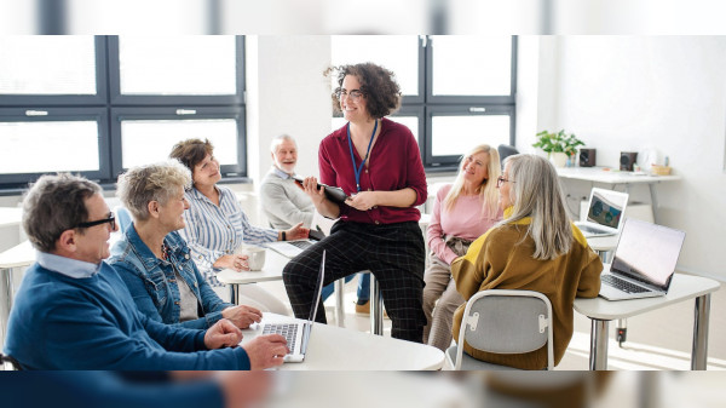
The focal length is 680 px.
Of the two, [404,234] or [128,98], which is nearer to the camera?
[404,234]

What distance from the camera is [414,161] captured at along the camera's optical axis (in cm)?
277

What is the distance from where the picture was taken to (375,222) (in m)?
2.74

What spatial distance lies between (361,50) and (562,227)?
166 inches

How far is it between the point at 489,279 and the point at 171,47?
3932 mm

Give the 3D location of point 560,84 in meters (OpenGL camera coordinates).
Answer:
(1.93, 1.17, -6.68)

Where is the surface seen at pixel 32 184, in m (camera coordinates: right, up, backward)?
(-0.65, 0.04, -1.34)

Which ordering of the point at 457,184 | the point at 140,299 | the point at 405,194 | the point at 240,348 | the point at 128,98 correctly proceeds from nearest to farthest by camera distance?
the point at 240,348 < the point at 140,299 < the point at 405,194 < the point at 457,184 < the point at 128,98

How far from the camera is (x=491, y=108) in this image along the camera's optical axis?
6816mm

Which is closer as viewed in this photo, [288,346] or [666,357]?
[288,346]

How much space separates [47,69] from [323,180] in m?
3.18

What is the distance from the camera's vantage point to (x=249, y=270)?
2689 millimetres

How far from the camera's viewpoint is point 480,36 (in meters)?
0.21

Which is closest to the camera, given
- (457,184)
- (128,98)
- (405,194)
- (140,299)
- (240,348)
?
(240,348)

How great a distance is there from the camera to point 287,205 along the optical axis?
4.00 m

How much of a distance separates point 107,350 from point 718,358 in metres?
3.46

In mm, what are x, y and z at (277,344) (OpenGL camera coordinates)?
(-197, -324, -1578)

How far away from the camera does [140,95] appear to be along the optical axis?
538 cm

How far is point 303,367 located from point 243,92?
4.36m

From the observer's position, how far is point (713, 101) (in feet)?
17.2

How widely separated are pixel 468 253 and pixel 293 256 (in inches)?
31.5

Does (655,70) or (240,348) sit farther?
(655,70)

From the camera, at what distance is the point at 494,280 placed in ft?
7.73
